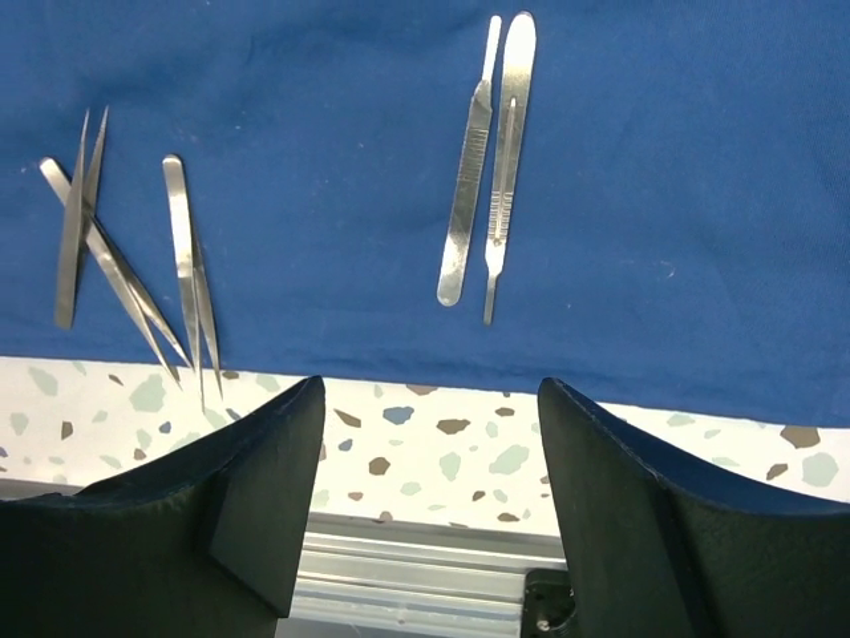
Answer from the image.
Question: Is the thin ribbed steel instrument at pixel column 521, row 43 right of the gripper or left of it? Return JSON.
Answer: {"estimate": "right"}

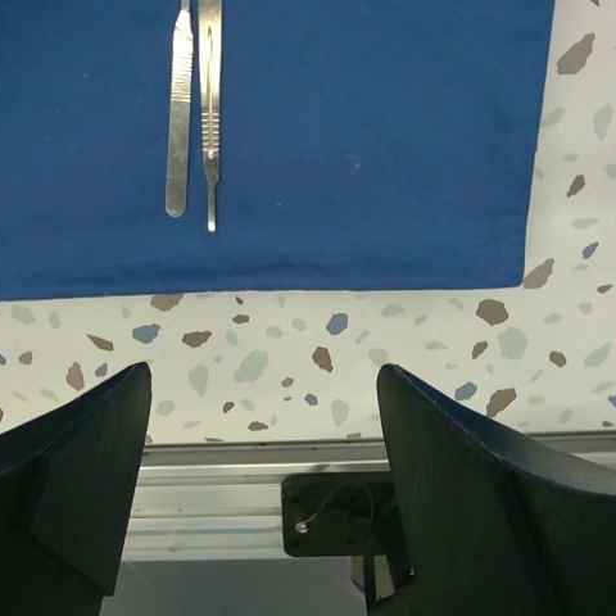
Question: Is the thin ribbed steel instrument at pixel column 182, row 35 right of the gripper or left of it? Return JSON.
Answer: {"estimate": "left"}

